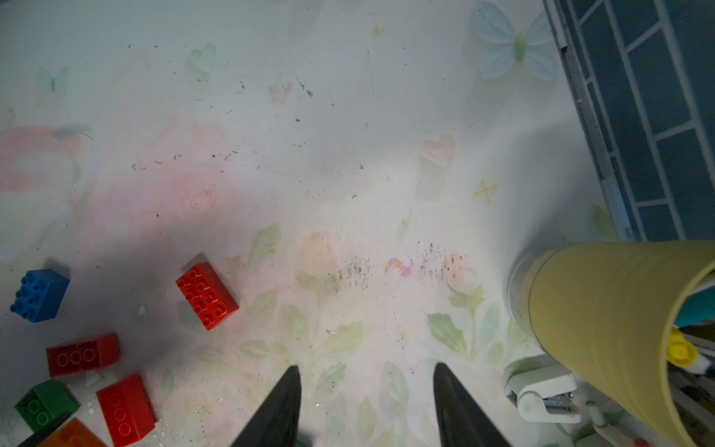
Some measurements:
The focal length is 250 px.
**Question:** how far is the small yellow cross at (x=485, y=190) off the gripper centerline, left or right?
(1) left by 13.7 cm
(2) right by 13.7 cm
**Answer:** (2) right by 13.7 cm

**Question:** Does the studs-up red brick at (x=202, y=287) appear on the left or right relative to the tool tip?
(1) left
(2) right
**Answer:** (1) left

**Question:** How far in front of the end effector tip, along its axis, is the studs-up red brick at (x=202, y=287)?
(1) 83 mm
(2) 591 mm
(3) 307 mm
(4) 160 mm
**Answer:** (4) 160 mm

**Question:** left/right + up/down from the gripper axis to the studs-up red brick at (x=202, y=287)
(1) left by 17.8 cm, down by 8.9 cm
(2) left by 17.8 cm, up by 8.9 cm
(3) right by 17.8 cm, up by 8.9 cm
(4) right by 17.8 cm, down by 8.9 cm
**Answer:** (1) left by 17.8 cm, down by 8.9 cm

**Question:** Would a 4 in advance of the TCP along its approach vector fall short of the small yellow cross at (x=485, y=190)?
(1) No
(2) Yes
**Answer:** (2) Yes

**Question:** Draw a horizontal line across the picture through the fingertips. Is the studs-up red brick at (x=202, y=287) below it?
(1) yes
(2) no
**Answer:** (2) no

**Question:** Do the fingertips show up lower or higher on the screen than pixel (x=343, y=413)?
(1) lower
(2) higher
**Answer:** (2) higher

